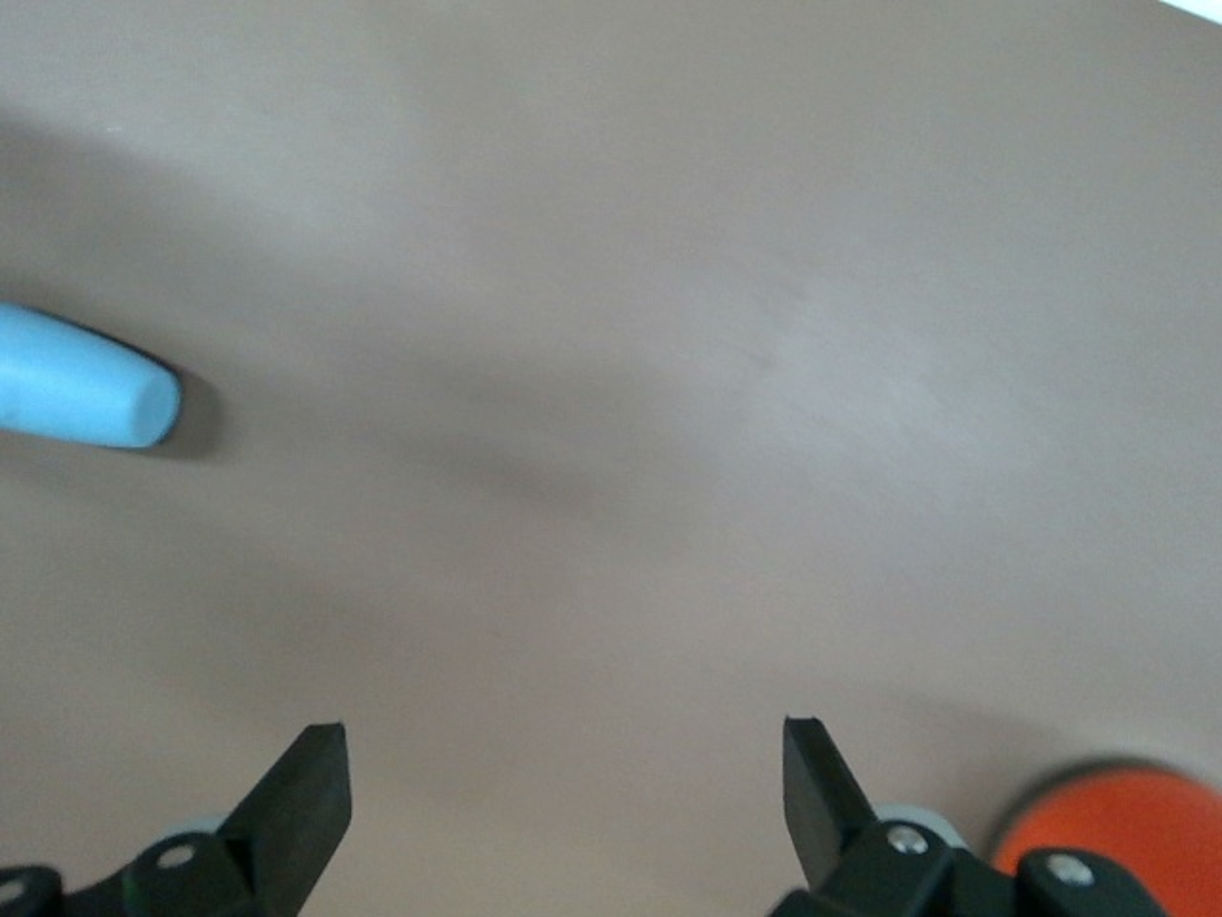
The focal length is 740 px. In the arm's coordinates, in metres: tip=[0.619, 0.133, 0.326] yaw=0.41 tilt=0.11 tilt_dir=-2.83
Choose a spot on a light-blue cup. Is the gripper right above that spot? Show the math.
Light-blue cup: at (73, 386)
Going straight down, the gripper lands at: (646, 500)
Offset right in the picture ≈ -0.337 m
Offset up in the picture ≈ 0.079 m
Picture right, in the arm's axes = (cos(yaw), sin(yaw)) = (cos(0.41), sin(0.41)) = (0.917, 0.399)
Picture up, in the arm's axes = (-sin(yaw), cos(yaw)) = (-0.399, 0.917)
Move = offset right × picture right + offset up × picture up = -0.337 × (0.917, 0.399) + 0.079 × (-0.399, 0.917) = (-0.341, -0.062) m
New position = tip + move = (0.619, 0.133) + (-0.341, -0.062) = (0.278, 0.071) m
Distance to move = √((-0.341)² + (-0.062)²) = 0.347 m
Lined up (within 0.02 m)? 0.347 ≥ 0.02, so no
